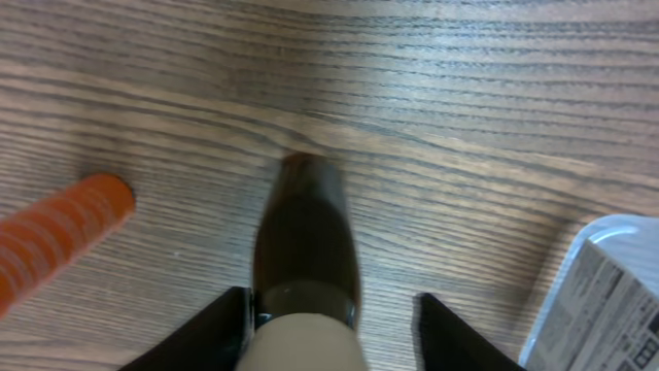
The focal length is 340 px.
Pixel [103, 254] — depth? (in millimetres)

About 178 millimetres from the camera.

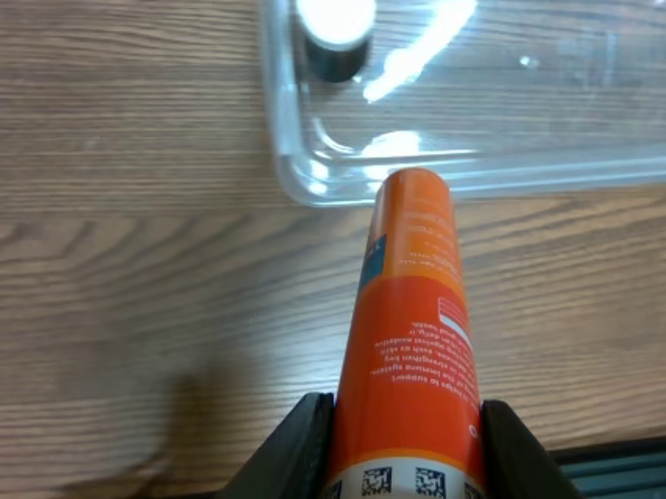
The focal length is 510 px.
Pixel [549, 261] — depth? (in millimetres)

About 350 millimetres from the camera.

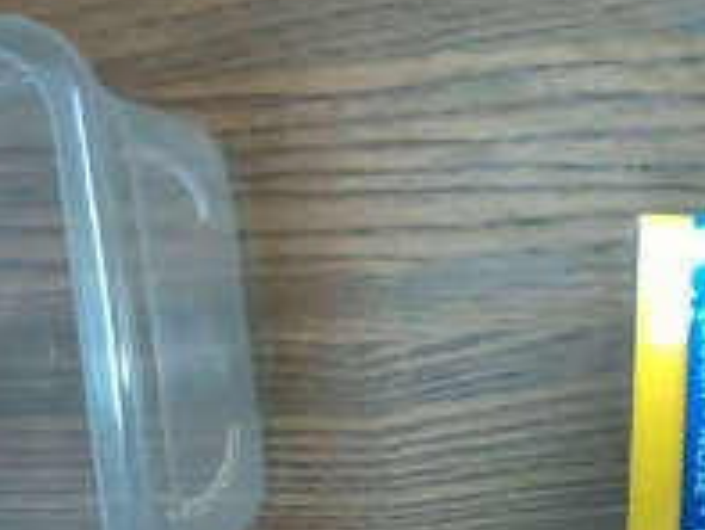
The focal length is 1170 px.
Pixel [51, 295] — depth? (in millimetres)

About 332 millimetres from the camera.

